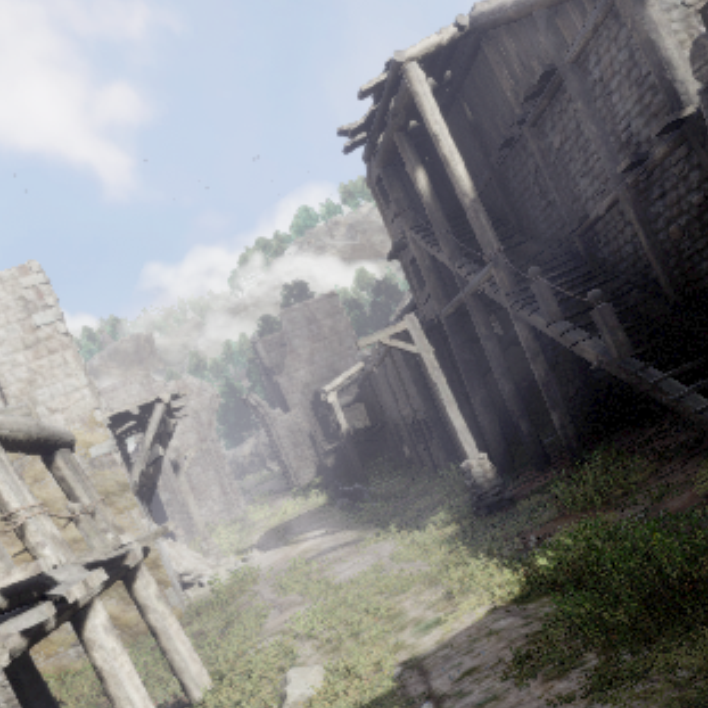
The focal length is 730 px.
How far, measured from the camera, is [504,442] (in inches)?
822

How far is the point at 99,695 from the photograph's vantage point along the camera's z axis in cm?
1570

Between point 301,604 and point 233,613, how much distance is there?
387cm

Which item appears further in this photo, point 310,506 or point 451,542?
point 310,506

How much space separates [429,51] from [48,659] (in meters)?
18.5

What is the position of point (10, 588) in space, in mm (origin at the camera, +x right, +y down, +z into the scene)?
(-3413, 2355, 7243)

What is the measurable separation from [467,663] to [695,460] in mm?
6572

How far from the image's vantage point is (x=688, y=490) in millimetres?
10025

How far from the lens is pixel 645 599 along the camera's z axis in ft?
19.5

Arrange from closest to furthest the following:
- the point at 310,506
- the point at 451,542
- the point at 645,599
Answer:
the point at 645,599 < the point at 451,542 < the point at 310,506

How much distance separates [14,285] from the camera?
21708 mm

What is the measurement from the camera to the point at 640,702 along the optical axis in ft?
14.4

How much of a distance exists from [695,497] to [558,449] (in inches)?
391

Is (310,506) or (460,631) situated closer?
(460,631)

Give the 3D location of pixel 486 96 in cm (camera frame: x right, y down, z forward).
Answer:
(345, -658, 1915)

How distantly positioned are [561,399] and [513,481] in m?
3.34

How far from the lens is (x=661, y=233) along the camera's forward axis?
46.7ft

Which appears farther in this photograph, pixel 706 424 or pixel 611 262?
pixel 611 262

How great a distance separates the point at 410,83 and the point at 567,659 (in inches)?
596

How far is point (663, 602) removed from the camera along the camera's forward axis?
5686 mm

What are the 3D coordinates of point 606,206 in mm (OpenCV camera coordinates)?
(5411, -3109, 15563)

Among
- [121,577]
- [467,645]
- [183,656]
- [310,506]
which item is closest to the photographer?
[467,645]

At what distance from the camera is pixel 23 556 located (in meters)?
19.9
